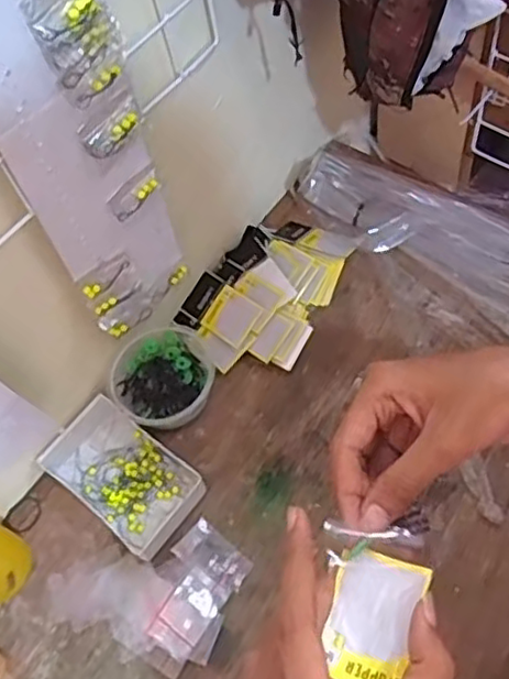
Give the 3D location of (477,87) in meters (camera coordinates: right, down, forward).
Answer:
(0.246, -0.277, 0.731)

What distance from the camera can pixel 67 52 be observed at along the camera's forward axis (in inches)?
16.44

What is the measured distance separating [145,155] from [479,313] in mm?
391

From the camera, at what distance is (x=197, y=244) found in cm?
75.3

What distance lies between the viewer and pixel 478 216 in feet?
2.398

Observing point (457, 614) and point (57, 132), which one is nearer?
point (57, 132)

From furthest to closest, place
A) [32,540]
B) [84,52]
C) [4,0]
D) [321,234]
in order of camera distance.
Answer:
[321,234], [32,540], [84,52], [4,0]

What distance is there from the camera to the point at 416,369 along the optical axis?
380 millimetres

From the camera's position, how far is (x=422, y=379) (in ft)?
1.241

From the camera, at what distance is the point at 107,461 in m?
0.720

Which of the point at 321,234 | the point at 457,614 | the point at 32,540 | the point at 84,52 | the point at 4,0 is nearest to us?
the point at 4,0

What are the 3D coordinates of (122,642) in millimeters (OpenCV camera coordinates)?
(-108, 248, 649)

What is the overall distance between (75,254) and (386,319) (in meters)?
0.344

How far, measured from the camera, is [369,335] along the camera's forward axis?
0.751 meters

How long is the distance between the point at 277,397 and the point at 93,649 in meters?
0.265

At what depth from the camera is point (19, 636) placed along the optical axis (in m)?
0.667

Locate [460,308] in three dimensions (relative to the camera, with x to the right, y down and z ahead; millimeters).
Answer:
(220, -33, 742)

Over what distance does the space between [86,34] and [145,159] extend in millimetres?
139

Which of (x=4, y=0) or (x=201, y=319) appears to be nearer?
(x=4, y=0)

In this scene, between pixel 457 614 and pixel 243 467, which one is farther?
pixel 243 467

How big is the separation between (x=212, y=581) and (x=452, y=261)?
1.298 ft

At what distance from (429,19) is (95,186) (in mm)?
295

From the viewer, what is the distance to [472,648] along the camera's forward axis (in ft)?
2.016
